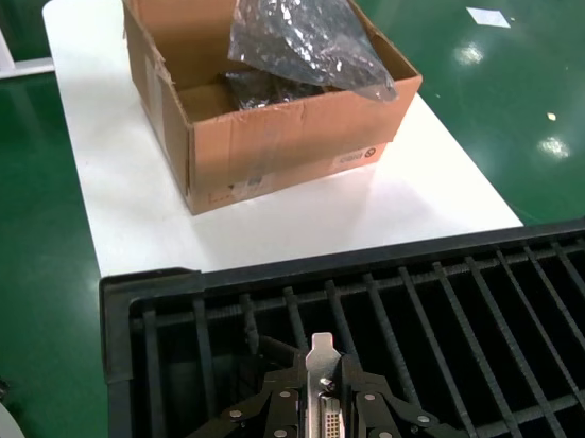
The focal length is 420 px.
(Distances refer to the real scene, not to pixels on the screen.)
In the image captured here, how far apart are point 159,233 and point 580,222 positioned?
1.613ft

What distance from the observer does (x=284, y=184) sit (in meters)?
0.58

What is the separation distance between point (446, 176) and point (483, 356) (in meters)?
0.36

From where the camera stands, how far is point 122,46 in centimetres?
69.9

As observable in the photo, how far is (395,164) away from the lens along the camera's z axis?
65.8 cm

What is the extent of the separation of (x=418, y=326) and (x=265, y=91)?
44.3 cm

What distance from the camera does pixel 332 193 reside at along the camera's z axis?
606mm

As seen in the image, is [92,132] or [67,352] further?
[67,352]

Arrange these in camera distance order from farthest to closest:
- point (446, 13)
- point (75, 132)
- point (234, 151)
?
point (446, 13)
point (75, 132)
point (234, 151)

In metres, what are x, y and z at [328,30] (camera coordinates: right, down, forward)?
(0.030, -0.158, 0.343)

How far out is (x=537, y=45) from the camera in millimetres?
2535

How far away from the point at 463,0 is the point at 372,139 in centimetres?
267.0

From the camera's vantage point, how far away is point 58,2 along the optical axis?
28.82 inches

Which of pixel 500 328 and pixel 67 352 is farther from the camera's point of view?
pixel 67 352

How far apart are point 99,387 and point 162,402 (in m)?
0.86

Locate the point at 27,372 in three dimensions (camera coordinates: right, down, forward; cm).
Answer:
(-64.1, 37.2, 101.2)

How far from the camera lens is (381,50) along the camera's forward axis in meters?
0.57

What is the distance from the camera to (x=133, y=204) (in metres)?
0.54

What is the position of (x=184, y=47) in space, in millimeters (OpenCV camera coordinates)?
(-159, -254, 610)

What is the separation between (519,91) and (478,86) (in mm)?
252

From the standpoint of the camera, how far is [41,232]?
3.998 ft

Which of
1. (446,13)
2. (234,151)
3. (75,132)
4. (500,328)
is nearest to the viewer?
(500,328)

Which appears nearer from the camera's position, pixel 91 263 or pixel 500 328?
pixel 500 328
